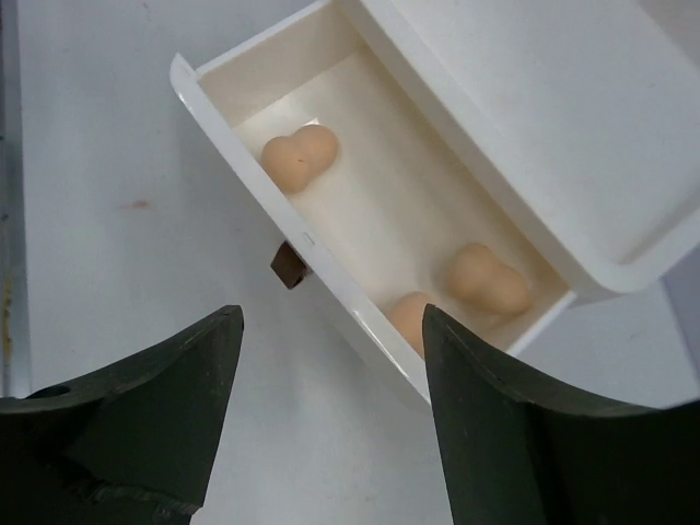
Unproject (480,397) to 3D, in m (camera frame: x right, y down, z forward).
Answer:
(0.026, 0.026, 0.086)

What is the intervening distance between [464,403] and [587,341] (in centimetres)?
46.3

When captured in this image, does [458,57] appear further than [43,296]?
No

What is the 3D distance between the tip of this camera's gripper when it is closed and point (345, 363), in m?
0.298

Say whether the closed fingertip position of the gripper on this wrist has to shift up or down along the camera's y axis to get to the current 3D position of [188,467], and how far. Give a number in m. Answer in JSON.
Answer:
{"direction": "down", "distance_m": 0.030}

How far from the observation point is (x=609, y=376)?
18.86 inches

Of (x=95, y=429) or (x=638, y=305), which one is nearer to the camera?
(x=95, y=429)

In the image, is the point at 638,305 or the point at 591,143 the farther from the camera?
the point at 638,305

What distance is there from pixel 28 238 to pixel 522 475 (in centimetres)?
49.3

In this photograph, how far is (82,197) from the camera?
0.434 metres

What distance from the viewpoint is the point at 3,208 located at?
423 mm

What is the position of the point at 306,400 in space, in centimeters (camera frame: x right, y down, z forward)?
(-4.3, 13.0, 42.1)

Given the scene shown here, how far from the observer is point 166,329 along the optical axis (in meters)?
0.416

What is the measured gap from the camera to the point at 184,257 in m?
0.436

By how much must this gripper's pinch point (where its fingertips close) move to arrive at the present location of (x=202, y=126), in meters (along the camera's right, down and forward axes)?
(-0.076, -0.096, 0.088)

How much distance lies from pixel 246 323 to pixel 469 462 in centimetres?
36.1

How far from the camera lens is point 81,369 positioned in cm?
39.5

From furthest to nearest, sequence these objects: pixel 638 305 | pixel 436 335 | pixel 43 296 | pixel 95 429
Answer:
pixel 638 305 → pixel 43 296 → pixel 436 335 → pixel 95 429

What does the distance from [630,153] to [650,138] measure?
2.0 centimetres

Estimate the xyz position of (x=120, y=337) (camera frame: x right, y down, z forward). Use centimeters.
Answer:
(-22.0, 6.5, 40.7)

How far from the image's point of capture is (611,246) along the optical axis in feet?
0.790

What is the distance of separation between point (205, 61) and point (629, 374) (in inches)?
23.94

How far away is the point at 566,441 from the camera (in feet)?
0.174

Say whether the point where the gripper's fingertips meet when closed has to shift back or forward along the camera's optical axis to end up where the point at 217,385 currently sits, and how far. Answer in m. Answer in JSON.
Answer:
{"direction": "back", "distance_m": 0.028}

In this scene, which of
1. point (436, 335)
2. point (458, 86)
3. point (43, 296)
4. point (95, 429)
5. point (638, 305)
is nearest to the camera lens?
point (95, 429)

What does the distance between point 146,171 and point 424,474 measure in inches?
16.69

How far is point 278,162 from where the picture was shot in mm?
279
